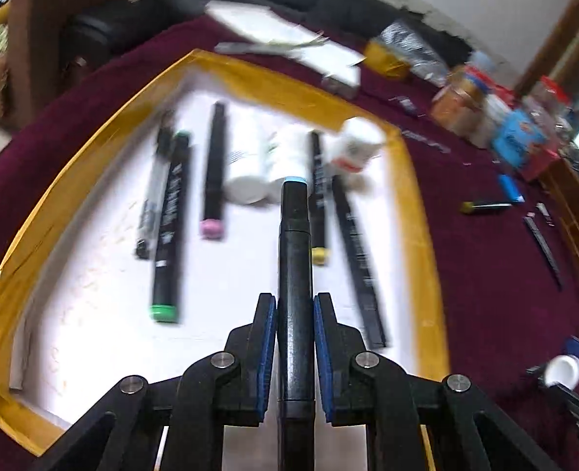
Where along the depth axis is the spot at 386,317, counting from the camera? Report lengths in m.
Roughly 0.195m.

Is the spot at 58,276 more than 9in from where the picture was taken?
No.

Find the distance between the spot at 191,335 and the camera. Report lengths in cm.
Roughly 14.4cm.

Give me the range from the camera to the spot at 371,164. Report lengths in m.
Roughly 0.296m.

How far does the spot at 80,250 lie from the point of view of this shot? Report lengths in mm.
Roughly 143mm.

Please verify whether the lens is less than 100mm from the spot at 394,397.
Yes.

